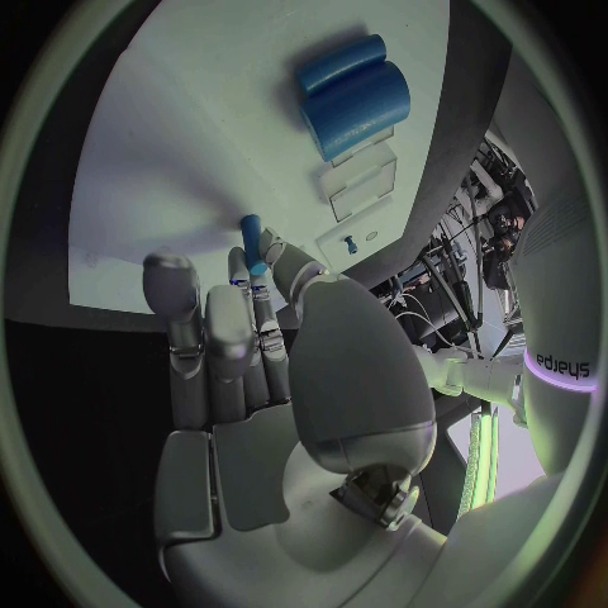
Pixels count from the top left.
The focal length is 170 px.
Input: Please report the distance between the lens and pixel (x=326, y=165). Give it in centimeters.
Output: About 12.6 cm from the camera.
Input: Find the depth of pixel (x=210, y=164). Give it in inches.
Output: Its depth is about 3.5 in.
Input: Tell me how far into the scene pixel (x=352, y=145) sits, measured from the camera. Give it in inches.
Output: 3.2 in.
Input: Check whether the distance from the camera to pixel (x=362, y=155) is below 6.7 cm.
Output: No.
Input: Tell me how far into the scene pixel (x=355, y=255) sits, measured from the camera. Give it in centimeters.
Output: Its depth is about 30.2 cm.
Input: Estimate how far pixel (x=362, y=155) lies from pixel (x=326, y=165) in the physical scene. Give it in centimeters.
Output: 3.2 cm
